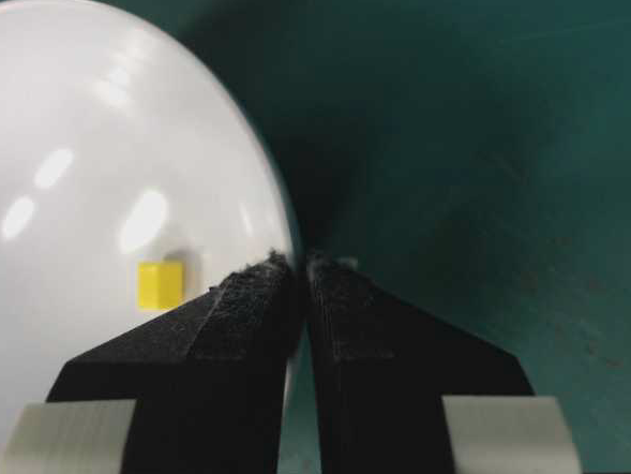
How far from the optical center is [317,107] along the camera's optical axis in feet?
0.77

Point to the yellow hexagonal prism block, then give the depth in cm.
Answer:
(159, 282), 21.7 cm

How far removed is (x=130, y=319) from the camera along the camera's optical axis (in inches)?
9.15

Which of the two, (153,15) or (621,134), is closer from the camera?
(621,134)

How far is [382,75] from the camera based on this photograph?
22.7 cm

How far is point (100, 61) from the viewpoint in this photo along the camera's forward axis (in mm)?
196

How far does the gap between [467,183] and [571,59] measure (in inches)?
1.84

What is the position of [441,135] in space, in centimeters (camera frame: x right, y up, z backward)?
(4.0, 3.2, -22.0)

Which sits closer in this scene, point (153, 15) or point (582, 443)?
point (582, 443)

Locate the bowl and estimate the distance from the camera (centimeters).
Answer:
(69,107), 21.4 centimeters

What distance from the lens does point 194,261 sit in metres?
0.22

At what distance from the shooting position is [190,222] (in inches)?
8.53

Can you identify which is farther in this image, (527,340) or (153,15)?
(153,15)

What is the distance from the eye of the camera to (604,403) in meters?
0.20

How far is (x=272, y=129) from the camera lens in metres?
0.24

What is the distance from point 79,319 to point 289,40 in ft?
0.39

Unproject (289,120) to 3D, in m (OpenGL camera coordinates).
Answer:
(-0.009, 0.040, -0.238)
